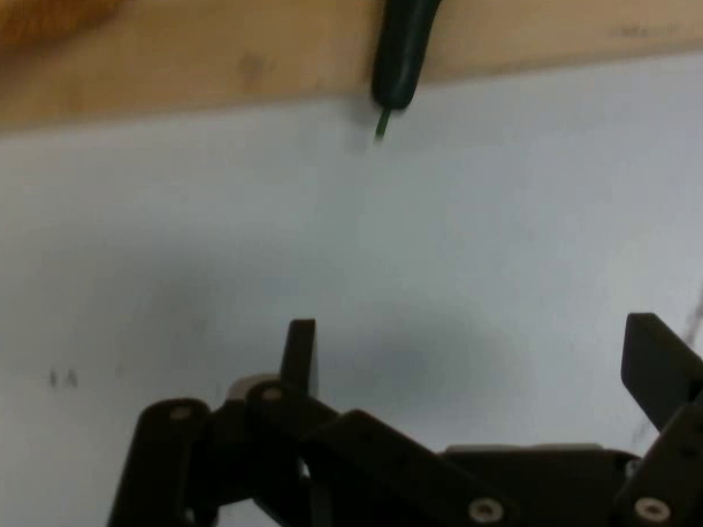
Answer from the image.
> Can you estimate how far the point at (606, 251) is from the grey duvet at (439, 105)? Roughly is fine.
grey duvet not found
